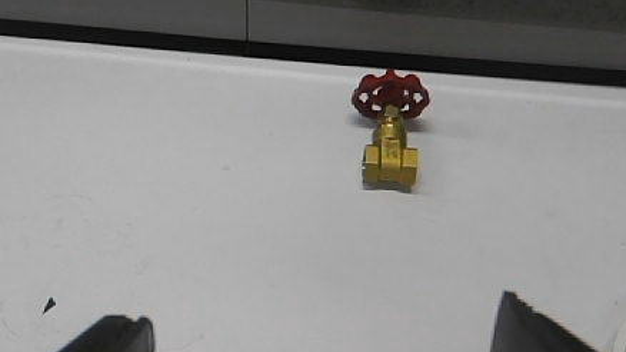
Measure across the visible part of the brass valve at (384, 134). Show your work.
Actual size ≈ 7.3 cm
Endpoints: (376, 183), (395, 73)
Apparent size = √((395 - 376)² + (183 - 73)²) = 112 px
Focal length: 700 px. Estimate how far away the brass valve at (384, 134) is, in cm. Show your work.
Depth = focal length × actual size / apparent size = 700 × 7.3 / 112 = 45.6 cm
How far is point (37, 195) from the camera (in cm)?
43.4
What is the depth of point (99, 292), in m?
0.39
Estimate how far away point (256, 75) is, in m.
0.52
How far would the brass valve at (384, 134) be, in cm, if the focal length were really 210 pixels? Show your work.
Depth = focal length × actual size / apparent size = 210 × 7.3 / 112 = 13.7 cm
